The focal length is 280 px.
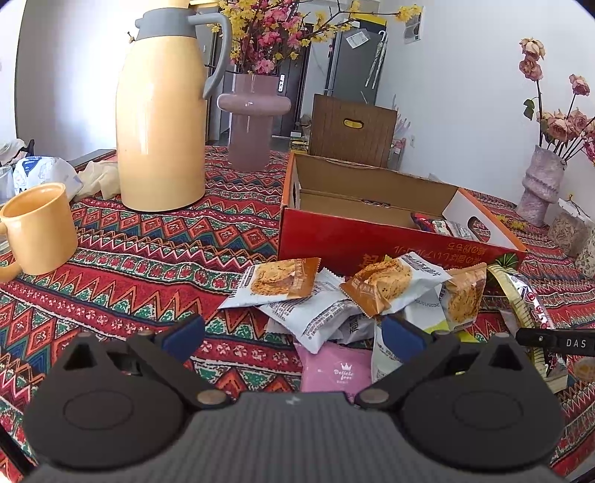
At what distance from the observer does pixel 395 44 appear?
2053 millimetres

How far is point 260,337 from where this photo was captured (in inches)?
8.36

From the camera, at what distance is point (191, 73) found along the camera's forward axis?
287mm

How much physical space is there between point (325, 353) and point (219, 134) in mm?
4083

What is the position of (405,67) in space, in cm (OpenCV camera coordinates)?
(96.6, -157.1, 189.8)

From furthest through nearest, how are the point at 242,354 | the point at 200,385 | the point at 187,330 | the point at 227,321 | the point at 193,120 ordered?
1. the point at 193,120
2. the point at 227,321
3. the point at 242,354
4. the point at 187,330
5. the point at 200,385

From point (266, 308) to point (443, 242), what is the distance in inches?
7.58

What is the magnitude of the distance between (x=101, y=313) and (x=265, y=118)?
45.0 centimetres

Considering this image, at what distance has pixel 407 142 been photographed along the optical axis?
1907 millimetres

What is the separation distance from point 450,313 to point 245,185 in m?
0.38

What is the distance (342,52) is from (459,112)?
1.86 metres

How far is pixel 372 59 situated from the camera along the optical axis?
95.75 inches

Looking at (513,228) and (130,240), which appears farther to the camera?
(513,228)

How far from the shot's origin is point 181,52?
26.5 centimetres

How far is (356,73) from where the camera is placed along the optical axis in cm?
254.8

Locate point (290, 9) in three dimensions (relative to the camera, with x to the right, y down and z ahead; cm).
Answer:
(-0.6, -37.9, 32.0)

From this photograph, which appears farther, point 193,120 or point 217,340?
point 193,120

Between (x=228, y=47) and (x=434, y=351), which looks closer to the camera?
(x=434, y=351)

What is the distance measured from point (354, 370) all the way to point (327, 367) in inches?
0.76

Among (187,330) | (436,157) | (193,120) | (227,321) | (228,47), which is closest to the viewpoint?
(187,330)

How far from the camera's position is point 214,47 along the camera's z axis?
2.77 m

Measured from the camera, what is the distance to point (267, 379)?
17.9cm

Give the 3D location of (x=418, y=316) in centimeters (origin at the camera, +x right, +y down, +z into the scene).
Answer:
(9.3, 5.1, 18.9)
